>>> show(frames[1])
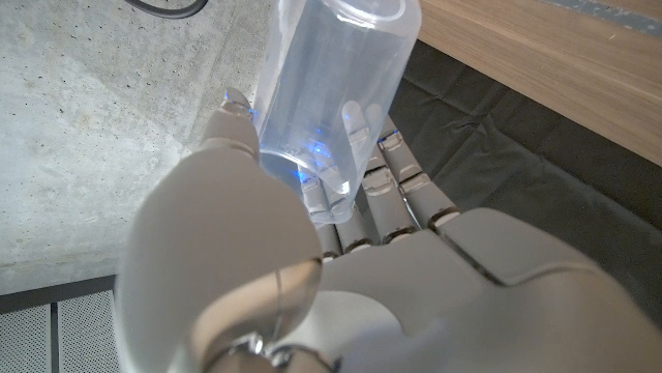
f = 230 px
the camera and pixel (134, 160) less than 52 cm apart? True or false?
False.
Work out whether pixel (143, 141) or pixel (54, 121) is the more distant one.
Pixel (143, 141) is further away.
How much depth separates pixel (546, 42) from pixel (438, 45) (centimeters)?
Estimated 22.9 cm.
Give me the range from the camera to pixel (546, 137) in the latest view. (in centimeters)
42.5 cm.
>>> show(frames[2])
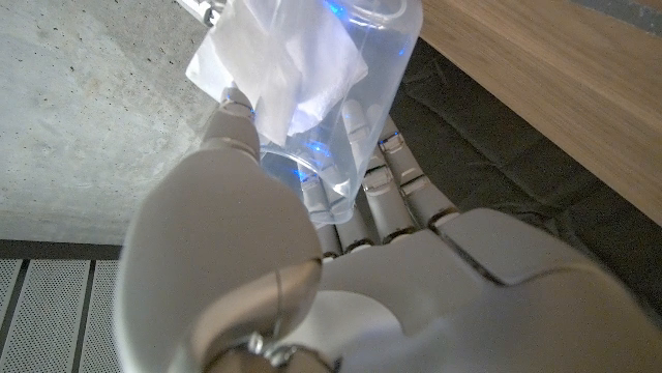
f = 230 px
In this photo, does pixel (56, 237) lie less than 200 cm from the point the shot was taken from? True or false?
True.
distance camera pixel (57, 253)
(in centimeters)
103.4 cm, roughly.
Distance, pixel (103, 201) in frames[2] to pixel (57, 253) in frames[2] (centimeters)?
That's roughly 32.9 cm.
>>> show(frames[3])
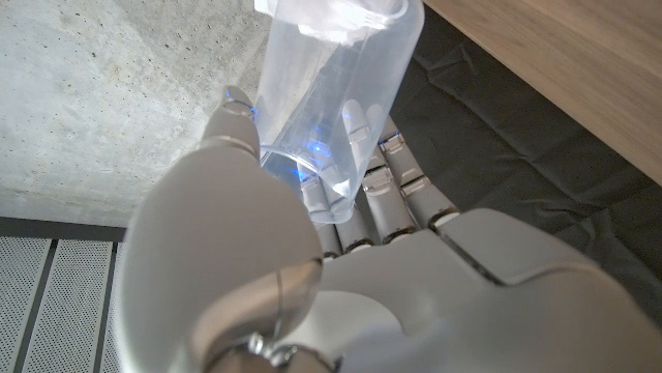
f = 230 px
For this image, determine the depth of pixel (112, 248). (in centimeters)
Its depth is about 113.6 cm.
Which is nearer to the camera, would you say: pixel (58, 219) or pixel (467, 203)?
Pixel (467, 203), by the look of it.
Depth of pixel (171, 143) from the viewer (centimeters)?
95.1 cm or so.
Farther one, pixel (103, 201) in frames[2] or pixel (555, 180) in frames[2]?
Pixel (103, 201) in frames[2] is further.
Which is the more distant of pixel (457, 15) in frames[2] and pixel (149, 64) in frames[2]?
I'd go with pixel (149, 64) in frames[2].
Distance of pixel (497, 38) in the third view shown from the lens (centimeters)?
The camera is 40.0 cm from pixel (497, 38) in the third view shown.
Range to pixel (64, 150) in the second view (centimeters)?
78.9 cm, roughly.
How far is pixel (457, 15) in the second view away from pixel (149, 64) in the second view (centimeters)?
83.9 cm or so.
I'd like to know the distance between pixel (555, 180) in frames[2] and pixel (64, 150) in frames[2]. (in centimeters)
I'd say 134.0 cm.
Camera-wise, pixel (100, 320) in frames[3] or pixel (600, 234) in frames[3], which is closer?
Pixel (600, 234) in frames[3], by the look of it.
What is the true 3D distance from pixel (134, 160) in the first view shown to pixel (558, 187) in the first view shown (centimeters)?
About 129.3 cm, straight-line.
